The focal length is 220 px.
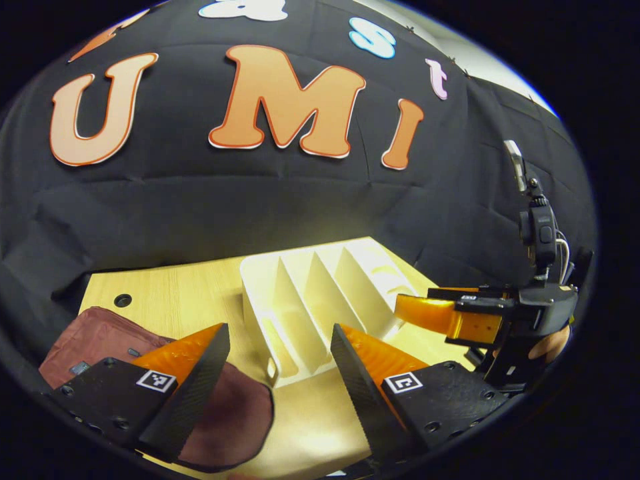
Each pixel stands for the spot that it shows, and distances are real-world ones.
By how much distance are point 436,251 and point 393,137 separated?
3.138 ft

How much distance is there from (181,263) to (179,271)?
0.032 meters

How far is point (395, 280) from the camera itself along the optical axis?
451mm

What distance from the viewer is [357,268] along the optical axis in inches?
18.41

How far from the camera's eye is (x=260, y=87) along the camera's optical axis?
1.094 ft

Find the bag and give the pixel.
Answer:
(225, 413)

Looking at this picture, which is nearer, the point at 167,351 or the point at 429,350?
the point at 167,351

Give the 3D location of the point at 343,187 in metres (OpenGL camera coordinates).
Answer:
(0.078, 0.191, -0.663)

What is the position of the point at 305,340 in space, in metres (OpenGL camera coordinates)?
(-0.020, -0.214, -0.362)

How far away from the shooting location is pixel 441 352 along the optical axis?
0.445 m

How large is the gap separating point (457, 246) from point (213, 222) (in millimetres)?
1402

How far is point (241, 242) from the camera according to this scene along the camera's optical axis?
0.619m

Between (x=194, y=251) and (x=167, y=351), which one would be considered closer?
(x=167, y=351)

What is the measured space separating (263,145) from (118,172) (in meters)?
0.353

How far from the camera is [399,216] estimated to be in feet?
3.106

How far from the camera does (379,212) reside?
84.8 cm

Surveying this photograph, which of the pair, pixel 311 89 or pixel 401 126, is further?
pixel 401 126

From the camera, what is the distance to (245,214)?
1.828 ft
